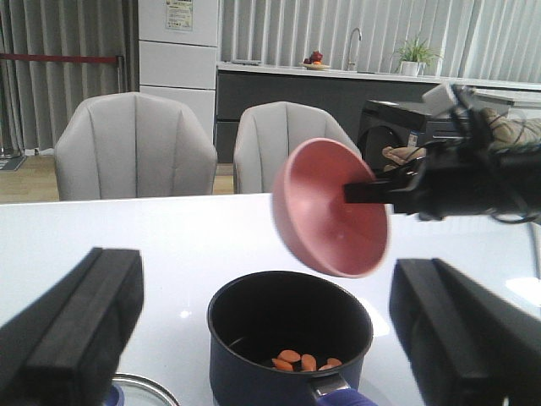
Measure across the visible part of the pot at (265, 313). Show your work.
Physical size ~ 15.3 cm
Opposite edges: (211, 339), (372, 337)
Apparent size = sqrt((372 - 211)**2 + (339 - 337)**2) = 161 px
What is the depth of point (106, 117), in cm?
132.5
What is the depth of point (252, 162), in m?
1.404
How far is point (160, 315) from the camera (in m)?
0.545
